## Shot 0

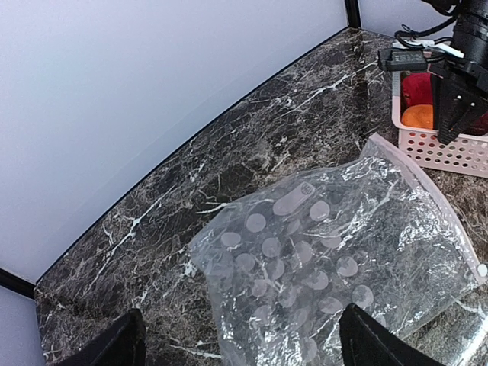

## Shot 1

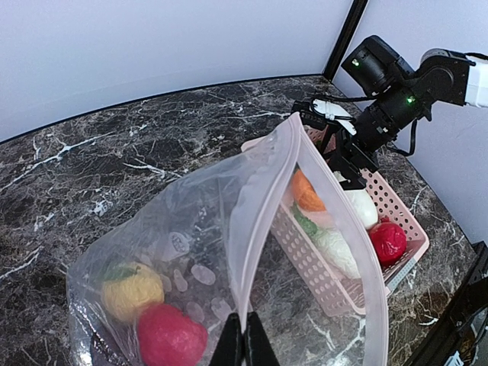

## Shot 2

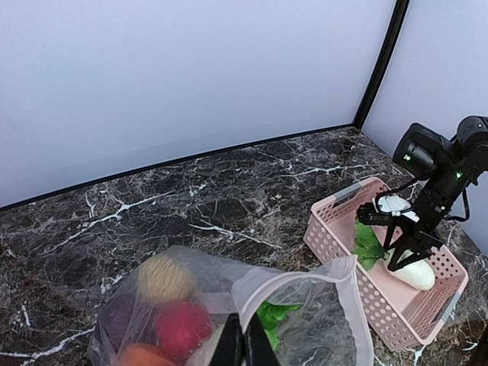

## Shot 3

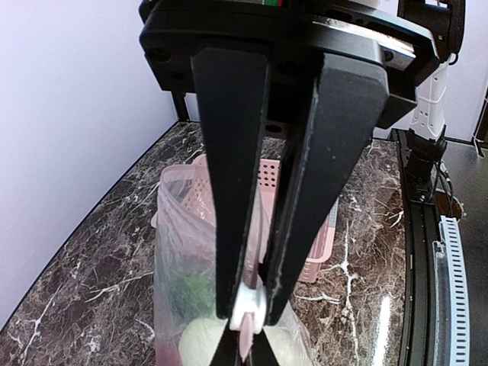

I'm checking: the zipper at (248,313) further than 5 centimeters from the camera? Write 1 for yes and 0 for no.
1
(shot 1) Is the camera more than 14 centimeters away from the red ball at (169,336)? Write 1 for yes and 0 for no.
1
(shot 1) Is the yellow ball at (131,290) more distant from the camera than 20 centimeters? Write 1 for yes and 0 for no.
1
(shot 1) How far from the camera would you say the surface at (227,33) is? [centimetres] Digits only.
54.6
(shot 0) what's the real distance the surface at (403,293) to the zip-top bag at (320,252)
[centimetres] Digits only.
11.8
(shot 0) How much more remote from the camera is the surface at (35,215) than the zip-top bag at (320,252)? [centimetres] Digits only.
13.2
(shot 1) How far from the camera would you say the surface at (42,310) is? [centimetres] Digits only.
26.2
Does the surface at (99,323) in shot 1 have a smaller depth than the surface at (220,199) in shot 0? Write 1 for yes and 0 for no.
1
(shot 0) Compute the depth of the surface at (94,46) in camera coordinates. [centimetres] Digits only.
36.5
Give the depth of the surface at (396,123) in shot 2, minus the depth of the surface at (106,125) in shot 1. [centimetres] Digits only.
26.8
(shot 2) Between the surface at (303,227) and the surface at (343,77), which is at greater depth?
surface at (343,77)
